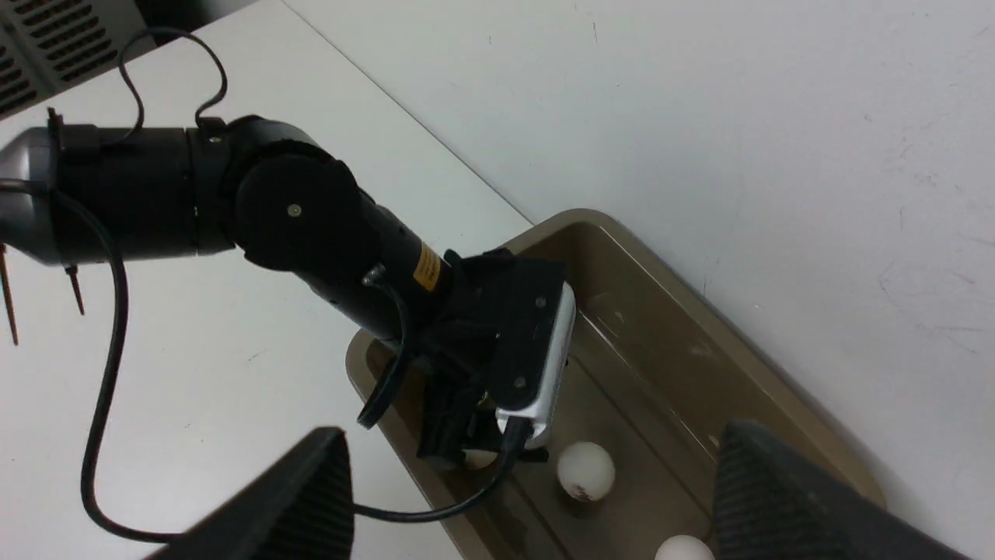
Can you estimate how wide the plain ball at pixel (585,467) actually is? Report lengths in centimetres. 4.0 cm
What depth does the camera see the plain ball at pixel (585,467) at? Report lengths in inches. 19.6 in
